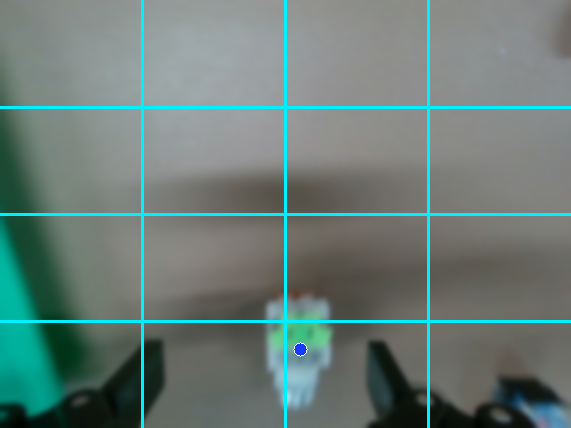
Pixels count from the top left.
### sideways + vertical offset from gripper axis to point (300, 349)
Slide 17 millimetres to the right and 21 millimetres down.

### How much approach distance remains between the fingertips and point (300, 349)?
Roughly 43 millimetres ahead of the tips.

